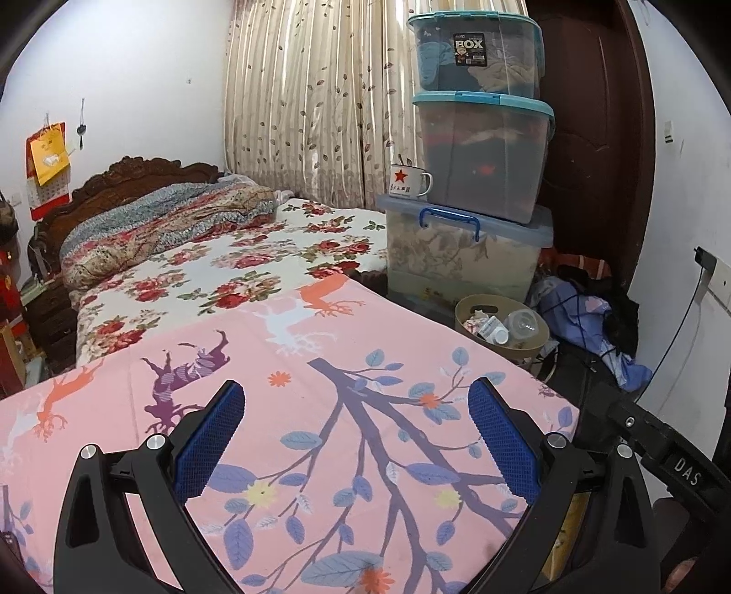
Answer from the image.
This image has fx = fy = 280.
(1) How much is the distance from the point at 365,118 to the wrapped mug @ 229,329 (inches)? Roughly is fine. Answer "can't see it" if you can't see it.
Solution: can't see it
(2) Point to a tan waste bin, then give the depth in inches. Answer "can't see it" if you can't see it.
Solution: 530,347, 18 in
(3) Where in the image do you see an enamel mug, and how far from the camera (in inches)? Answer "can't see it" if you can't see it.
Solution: 409,182, 26 in
